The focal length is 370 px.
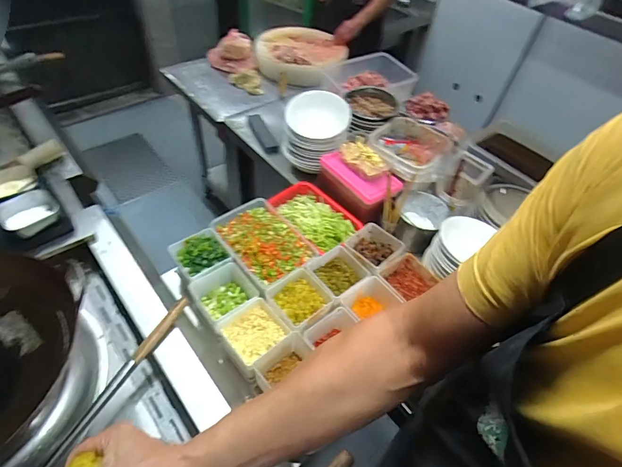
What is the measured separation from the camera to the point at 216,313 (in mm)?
824

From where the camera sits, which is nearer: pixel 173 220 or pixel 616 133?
pixel 616 133

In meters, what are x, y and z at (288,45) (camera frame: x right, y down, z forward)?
(-0.100, -0.839, 1.665)

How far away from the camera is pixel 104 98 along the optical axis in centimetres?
243.6

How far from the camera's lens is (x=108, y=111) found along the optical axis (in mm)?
2504

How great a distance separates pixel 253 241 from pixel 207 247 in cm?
11.2

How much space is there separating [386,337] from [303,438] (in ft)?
0.429

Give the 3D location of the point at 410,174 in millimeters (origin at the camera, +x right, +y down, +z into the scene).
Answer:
(272, -162, 1020)

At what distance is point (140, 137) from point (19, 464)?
7.278 ft

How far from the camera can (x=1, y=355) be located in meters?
0.701

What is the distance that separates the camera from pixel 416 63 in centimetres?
244.8

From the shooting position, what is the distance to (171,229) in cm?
219.2

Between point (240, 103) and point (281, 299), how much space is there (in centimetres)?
97.7

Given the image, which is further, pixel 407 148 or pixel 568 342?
pixel 407 148

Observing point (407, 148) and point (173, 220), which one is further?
point (173, 220)

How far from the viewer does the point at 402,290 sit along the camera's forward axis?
903 mm

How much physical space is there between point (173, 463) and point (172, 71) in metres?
1.585

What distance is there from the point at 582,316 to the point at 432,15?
8.357 ft

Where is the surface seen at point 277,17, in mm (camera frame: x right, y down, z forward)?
(-223, -1447, 2496)

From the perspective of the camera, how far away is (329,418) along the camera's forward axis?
14.68 inches

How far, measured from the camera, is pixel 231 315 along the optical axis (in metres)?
0.771

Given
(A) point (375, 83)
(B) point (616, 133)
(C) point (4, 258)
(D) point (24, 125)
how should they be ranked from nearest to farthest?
(B) point (616, 133) → (C) point (4, 258) → (D) point (24, 125) → (A) point (375, 83)

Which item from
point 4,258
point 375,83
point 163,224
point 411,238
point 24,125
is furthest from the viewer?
point 163,224
